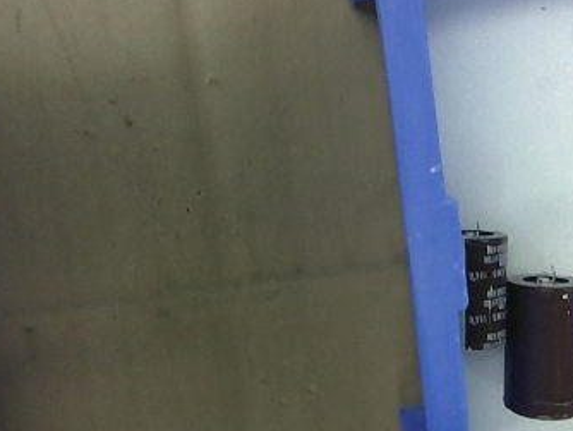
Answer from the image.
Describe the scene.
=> A flat, brownish-grey surface with faint marks and a dark line fills most of the view, bordered on the right by a blue edge. Beyond that edge, two dark cylinders with small metal pins on top, which look like capacitors, stand on a pale surface.
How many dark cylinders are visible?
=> Two
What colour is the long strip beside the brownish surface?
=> The strip is blue.
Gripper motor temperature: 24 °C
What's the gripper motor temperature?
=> 24 °C
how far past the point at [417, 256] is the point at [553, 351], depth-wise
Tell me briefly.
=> About 3.2 in further away.
